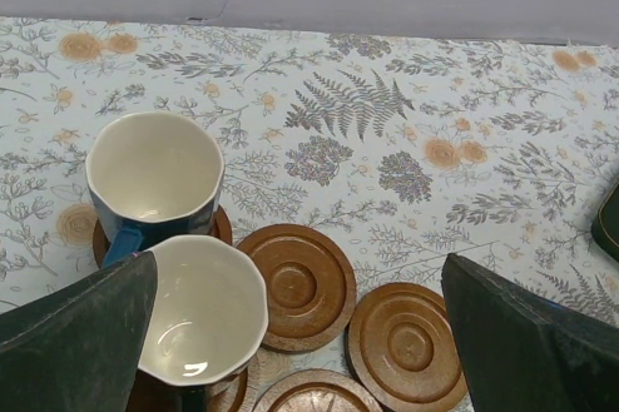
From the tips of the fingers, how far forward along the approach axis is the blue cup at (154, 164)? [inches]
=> 5.9 in or so.
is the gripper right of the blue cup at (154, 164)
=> Yes.
